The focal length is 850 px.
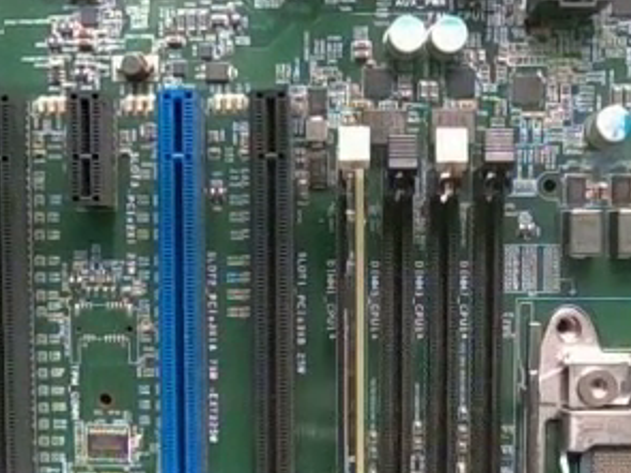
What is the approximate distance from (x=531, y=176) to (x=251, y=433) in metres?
0.09

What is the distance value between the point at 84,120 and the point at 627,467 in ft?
0.47

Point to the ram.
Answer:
[362, 354]

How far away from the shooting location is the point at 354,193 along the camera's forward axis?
0.18 m

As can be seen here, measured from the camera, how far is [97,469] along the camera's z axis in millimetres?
194

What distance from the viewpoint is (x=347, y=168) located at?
0.589 feet

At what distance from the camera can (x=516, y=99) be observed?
0.19 meters

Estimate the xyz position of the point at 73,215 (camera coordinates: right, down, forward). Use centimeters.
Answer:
(-5.6, -0.5, 19.6)

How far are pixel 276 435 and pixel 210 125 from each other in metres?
0.07

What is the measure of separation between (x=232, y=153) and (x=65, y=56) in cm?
4.4

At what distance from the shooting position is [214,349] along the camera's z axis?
0.19 metres

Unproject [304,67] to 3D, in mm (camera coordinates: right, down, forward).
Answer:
(-2, -38, 195)

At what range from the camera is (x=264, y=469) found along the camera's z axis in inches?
7.29

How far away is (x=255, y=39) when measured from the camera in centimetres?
19.6

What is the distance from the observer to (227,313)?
194mm
